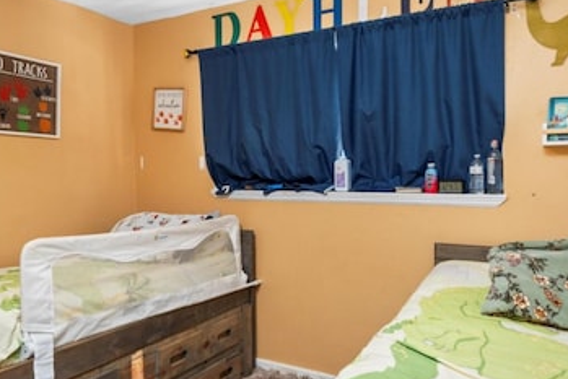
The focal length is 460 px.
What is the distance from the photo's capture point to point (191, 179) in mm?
3301

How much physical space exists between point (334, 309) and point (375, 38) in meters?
1.60

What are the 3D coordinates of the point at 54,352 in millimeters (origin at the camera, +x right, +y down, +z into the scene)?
(-885, 623, 1790)

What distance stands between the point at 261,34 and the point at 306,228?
4.20ft

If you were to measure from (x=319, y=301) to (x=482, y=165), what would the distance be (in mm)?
1217

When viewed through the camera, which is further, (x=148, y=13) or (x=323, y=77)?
(x=148, y=13)

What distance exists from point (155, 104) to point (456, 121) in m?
2.14

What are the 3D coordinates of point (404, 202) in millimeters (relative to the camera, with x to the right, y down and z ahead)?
(660, 67, 2587)

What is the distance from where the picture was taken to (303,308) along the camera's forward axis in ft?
9.52

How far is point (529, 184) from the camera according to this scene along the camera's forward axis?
2.31 metres

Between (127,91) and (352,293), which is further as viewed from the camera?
(127,91)

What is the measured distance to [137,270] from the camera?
2.19 meters

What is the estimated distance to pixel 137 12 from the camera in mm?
3343

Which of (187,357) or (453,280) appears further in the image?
(187,357)

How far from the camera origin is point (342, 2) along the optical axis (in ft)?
8.93

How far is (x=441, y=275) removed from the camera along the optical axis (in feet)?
7.03

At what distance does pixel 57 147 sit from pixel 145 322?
4.95 feet

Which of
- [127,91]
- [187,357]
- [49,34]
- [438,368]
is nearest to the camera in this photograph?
[438,368]

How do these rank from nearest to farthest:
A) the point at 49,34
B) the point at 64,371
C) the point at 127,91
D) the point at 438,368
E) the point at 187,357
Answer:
the point at 438,368 < the point at 64,371 < the point at 187,357 < the point at 49,34 < the point at 127,91

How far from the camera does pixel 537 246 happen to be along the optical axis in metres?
2.01

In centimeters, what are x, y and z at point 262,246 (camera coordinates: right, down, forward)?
(-14, 36, 301)

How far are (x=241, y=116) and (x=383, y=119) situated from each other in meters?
0.93

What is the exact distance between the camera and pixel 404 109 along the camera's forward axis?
257 cm
